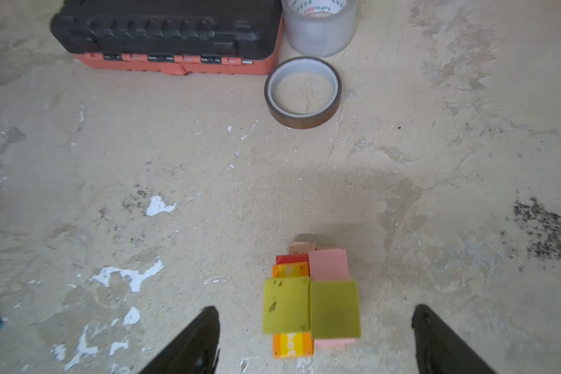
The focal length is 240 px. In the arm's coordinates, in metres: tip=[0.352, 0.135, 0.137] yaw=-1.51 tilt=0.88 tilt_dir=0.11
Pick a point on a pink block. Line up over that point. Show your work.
Pink block: pixel (328, 264)
Spot straight below the gripper: (317, 312)
Error right in the picture ≈ 0.008 m
Error up in the picture ≈ 0.030 m
Picture right, in the arm's axes = (cos(yaw), sin(yaw)) = (cos(-1.51), sin(-1.51)) = (0.061, -0.998)
Picture up, in the arm's axes = (-sin(yaw), cos(yaw)) = (0.998, 0.061)
Move = error right × picture right + error up × picture up = 0.008 × (0.061, -0.998) + 0.030 × (0.998, 0.061) = (0.030, -0.006) m
Target = tip + move = (0.352, 0.135) + (0.030, -0.006) = (0.382, 0.129) m
Distance to move = √(0.030² + (-0.006)²) = 0.031 m
Lined up to begin with (within 0.02 m)? 0.031 ≥ 0.02, so no
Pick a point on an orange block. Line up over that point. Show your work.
Orange block: pixel (292, 343)
Spot straight below the gripper: (317, 312)
Error right in the picture ≈ -0.018 m
Error up in the picture ≈ -0.019 m
Picture right, in the arm's axes = (cos(yaw), sin(yaw)) = (cos(-1.51), sin(-1.51)) = (0.061, -0.998)
Picture up, in the arm's axes = (-sin(yaw), cos(yaw)) = (0.998, 0.061)
Move = error right × picture right + error up × picture up = -0.018 × (0.061, -0.998) + (-0.019) × (0.998, 0.061) = (-0.020, 0.017) m
Target = tip + move = (0.352, 0.135) + (-0.020, 0.017) = (0.332, 0.152) m
Distance to move = √((-0.020)² + 0.017²) = 0.026 m
Lined up to begin with (within 0.02 m)? 0.026 ≥ 0.02, so no
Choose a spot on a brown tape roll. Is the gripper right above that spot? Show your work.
Brown tape roll: pixel (303, 92)
Spot straight below the gripper: (317, 312)
Error right in the picture ≈ -0.017 m
Error up in the picture ≈ 0.226 m
Picture right, in the arm's axes = (cos(yaw), sin(yaw)) = (cos(-1.51), sin(-1.51)) = (0.061, -0.998)
Picture up, in the arm's axes = (-sin(yaw), cos(yaw)) = (0.998, 0.061)
Move = error right × picture right + error up × picture up = -0.017 × (0.061, -0.998) + 0.226 × (0.998, 0.061) = (0.225, 0.031) m
Target = tip + move = (0.352, 0.135) + (0.225, 0.031) = (0.577, 0.166) m
Distance to move = √(0.225² + 0.031²) = 0.227 m
Lined up (within 0.02 m)? 0.227 ≥ 0.02, so no
